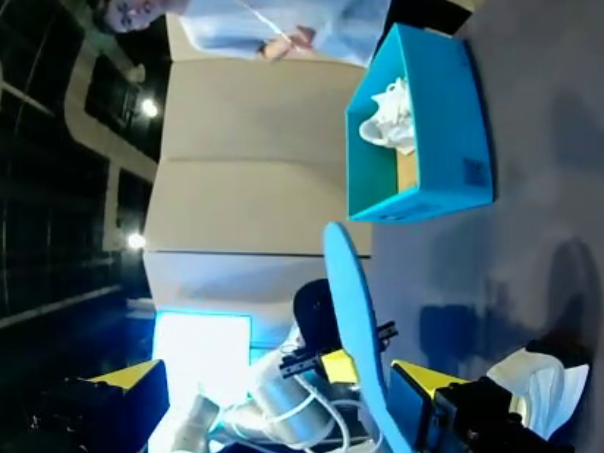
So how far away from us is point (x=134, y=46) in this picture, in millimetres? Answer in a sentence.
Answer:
Point (x=134, y=46) is at a depth of 3800 mm.
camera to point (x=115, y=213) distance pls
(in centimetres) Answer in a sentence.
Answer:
The camera is separated from point (x=115, y=213) by 421.6 cm.
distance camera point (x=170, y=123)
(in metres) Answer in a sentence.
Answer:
Point (x=170, y=123) lies at roughly 2.045 m from the camera.
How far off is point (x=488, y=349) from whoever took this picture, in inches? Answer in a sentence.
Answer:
Point (x=488, y=349) appears at a camera distance of 15.2 in.
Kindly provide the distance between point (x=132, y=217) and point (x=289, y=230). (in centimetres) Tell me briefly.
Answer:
Straight-line distance, point (x=132, y=217) to point (x=289, y=230): 374.0 cm.
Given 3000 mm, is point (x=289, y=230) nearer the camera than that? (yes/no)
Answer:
yes
